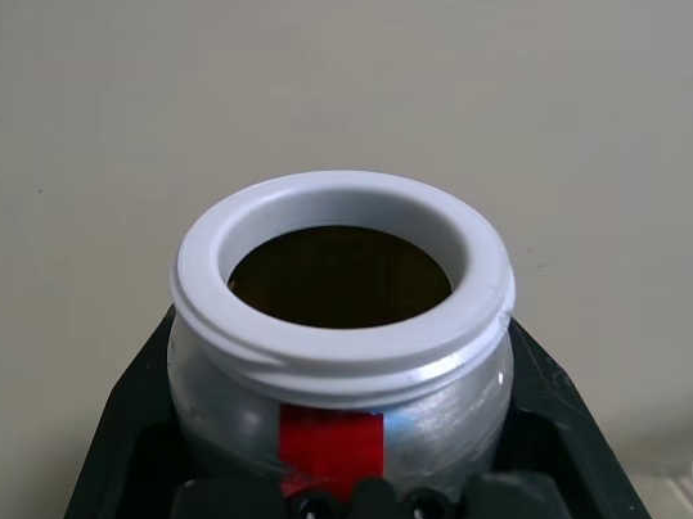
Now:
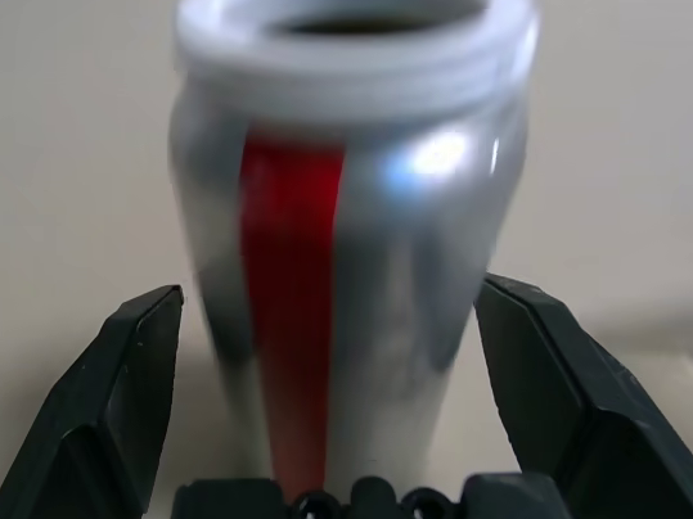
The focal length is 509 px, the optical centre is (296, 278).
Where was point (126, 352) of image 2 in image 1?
on the gripper
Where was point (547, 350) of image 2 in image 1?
on the gripper
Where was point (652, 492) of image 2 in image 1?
on the gripper
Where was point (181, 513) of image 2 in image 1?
on the gripper
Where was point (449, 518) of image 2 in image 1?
on the gripper
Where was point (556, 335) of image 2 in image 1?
on the gripper
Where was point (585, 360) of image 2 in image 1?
on the gripper
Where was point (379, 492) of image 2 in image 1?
on the gripper
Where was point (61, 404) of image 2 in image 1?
on the gripper
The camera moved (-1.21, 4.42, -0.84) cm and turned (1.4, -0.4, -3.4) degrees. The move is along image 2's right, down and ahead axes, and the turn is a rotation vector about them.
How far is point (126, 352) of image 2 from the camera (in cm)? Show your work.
In image 1: it moves with the camera, so can't triangulate
Depth ≈ 9.1 cm
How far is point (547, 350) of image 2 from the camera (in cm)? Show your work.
In image 1: it moves with the camera, so can't triangulate
Depth ≈ 8.6 cm
